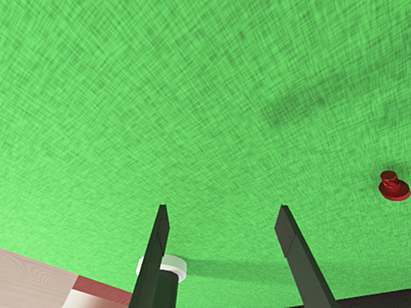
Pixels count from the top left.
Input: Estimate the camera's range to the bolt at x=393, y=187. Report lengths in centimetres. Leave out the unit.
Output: 17.9
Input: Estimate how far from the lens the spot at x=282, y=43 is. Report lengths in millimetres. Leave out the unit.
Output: 121
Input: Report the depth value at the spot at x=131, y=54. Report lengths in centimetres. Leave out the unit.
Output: 12.6
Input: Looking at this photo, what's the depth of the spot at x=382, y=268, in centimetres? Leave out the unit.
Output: 33.8
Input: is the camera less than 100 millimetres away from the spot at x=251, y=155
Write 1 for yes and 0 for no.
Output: 0
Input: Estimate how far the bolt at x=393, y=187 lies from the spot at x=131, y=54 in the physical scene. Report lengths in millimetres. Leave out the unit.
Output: 268
